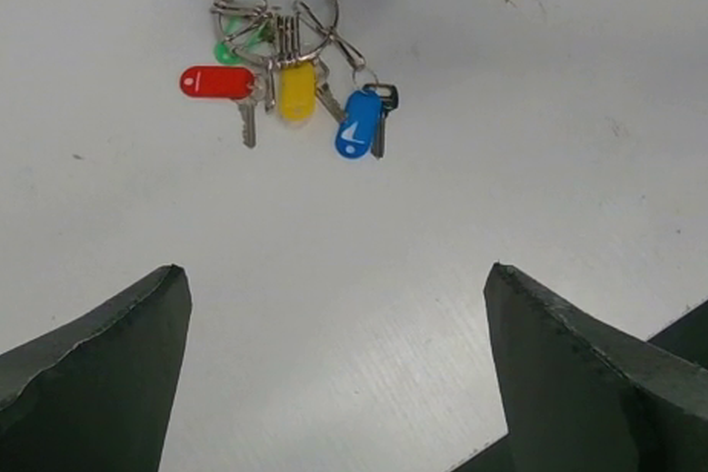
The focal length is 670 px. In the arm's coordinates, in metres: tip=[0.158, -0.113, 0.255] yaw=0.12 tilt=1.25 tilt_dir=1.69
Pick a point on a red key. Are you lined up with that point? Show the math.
Red key: pixel (219, 83)
Where the gripper would land if lowered vertically: (341, 385)
Gap right in the image ≈ -0.082 m
Gap up in the image ≈ 0.189 m
Image right, in the arm's axes = (cos(yaw), sin(yaw)) = (cos(0.12), sin(0.12)) = (0.993, 0.120)
Image up, in the arm's axes = (-sin(yaw), cos(yaw)) = (-0.120, 0.993)
Move = gap right × image right + gap up × image up = -0.082 × (0.993, 0.120) + 0.189 × (-0.120, 0.993) = (-0.104, 0.178) m
Goal = tip + move = (0.158, -0.113) + (-0.104, 0.178) = (0.054, 0.065) m
Distance to move = √((-0.104)² + 0.178²) = 0.206 m
Lined up (within 0.02 m)? 0.206 ≥ 0.02, so no
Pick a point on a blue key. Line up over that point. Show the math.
Blue key: pixel (360, 123)
Where the gripper would land if lowered vertically: (341, 385)
Gap right in the image ≈ 0.010 m
Gap up in the image ≈ 0.160 m
Image right, in the arm's axes = (cos(yaw), sin(yaw)) = (cos(0.12), sin(0.12)) = (0.993, 0.120)
Image up, in the arm's axes = (-sin(yaw), cos(yaw)) = (-0.120, 0.993)
Move = gap right × image right + gap up × image up = 0.010 × (0.993, 0.120) + 0.160 × (-0.120, 0.993) = (-0.009, 0.160) m
Goal = tip + move = (0.158, -0.113) + (-0.009, 0.160) = (0.149, 0.047) m
Distance to move = √((-0.009)² + 0.160²) = 0.160 m
Lined up to begin with (within 0.02 m)? 0.160 ≥ 0.02, so no
